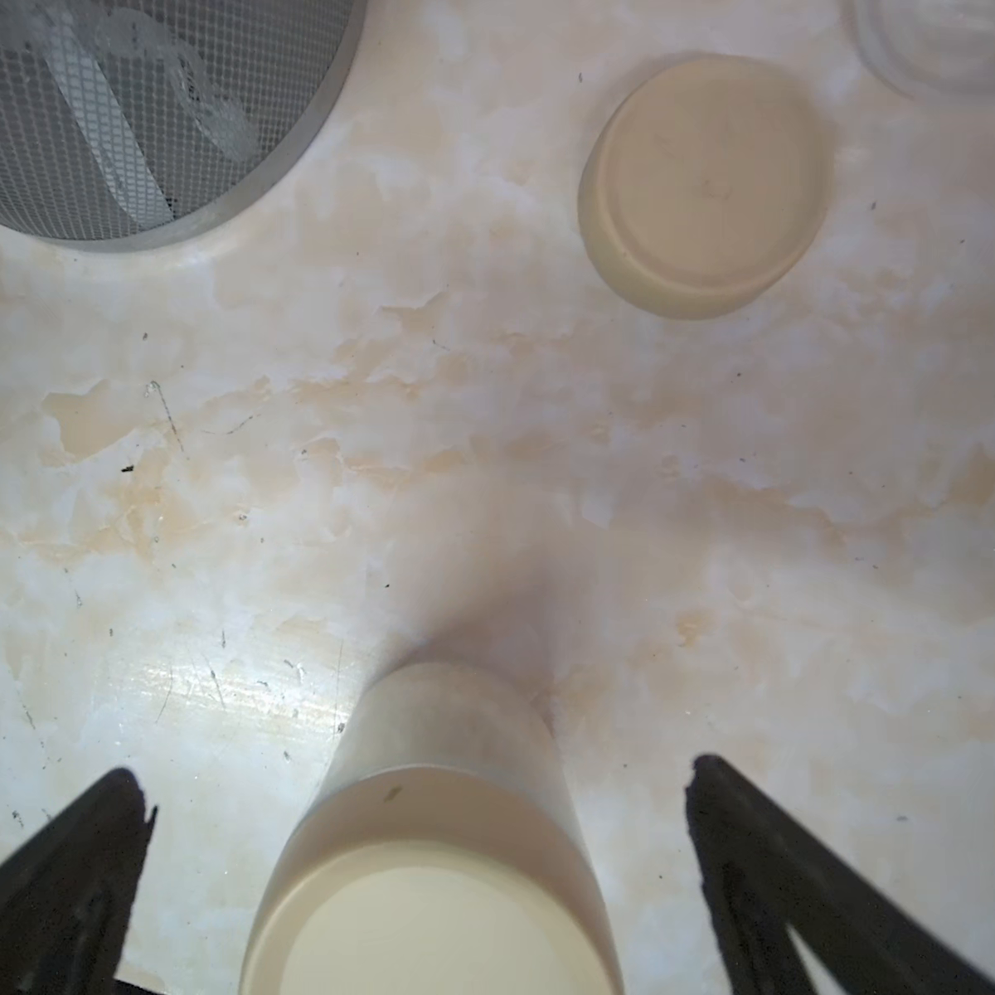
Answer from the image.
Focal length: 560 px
fingers to the matt beige lid @ (704, 188) how far
In cm, please.

Approximately 21.5 cm.

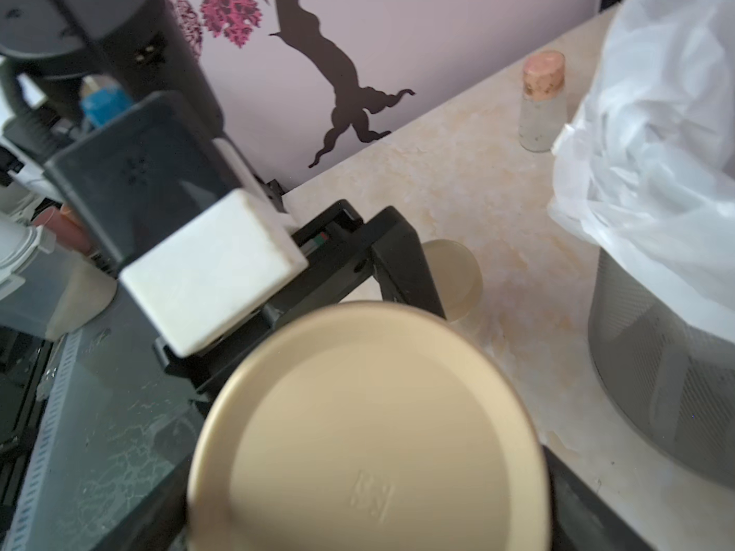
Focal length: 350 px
fingers to the matt beige lid @ (367, 482) how far
In cm, please.

Approximately 1.7 cm.

